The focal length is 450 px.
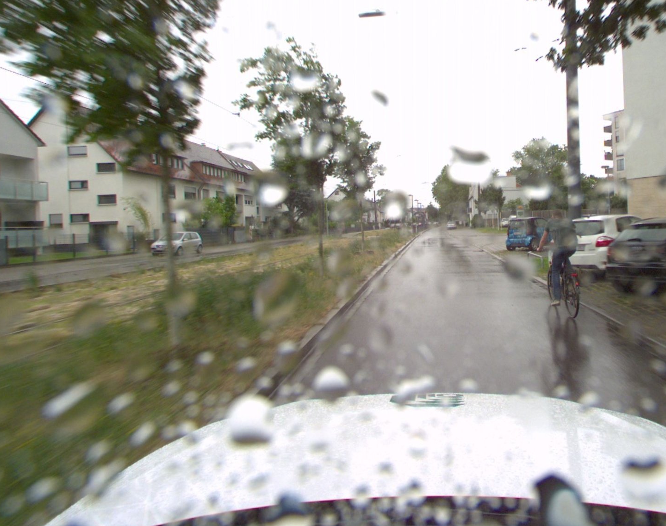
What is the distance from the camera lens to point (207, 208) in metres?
43.4

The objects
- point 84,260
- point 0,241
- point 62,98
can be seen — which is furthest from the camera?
point 84,260

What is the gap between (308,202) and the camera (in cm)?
6691

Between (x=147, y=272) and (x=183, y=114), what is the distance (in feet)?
48.9

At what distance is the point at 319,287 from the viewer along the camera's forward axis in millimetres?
9472

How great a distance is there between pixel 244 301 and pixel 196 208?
37746mm

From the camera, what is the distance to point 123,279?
16356 mm

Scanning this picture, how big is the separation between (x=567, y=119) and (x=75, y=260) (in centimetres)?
2641

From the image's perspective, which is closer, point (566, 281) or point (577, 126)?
point (566, 281)

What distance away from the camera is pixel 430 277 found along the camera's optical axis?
38.5ft

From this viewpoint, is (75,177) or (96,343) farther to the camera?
(75,177)

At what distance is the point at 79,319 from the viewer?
915 centimetres

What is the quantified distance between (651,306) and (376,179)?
39.3 ft

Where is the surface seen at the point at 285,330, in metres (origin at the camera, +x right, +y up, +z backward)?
(-0.55, -0.85, -6.22)

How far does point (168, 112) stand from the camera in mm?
4280

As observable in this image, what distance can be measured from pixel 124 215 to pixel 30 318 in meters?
32.4

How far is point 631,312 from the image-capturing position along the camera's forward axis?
6.39m

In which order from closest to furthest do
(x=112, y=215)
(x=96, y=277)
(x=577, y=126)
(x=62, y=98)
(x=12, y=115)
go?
(x=62, y=98) < (x=577, y=126) < (x=96, y=277) < (x=12, y=115) < (x=112, y=215)

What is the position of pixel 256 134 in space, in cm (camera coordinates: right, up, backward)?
(-167, 294, -1070)

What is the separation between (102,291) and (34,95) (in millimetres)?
10117

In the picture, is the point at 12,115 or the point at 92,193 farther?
the point at 92,193

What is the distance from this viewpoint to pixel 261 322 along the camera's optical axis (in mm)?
5654

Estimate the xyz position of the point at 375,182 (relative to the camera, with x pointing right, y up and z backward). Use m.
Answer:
(1.79, 3.14, -17.41)
